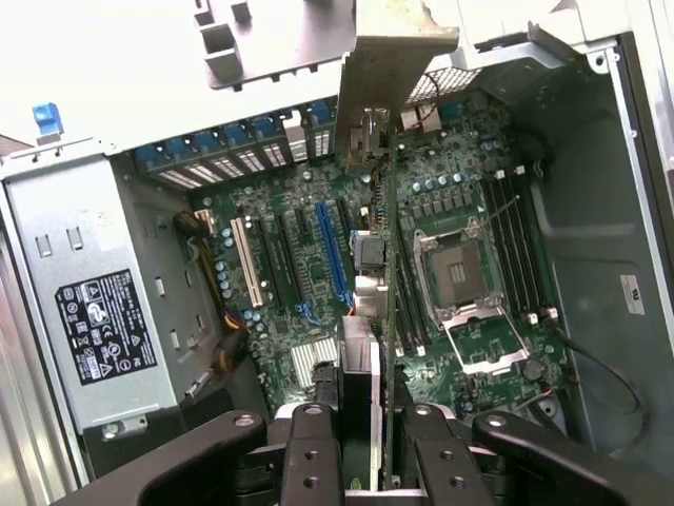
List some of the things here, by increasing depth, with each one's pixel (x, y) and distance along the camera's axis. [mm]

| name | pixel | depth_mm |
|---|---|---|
| gray plastic part | [369, 251] | 135 |
| gray plastic part | [53, 137] | 260 |
| gray plastic part | [222, 59] | 383 |
| green motherboard | [281, 250] | 406 |
| gray plastic part | [277, 38] | 415 |

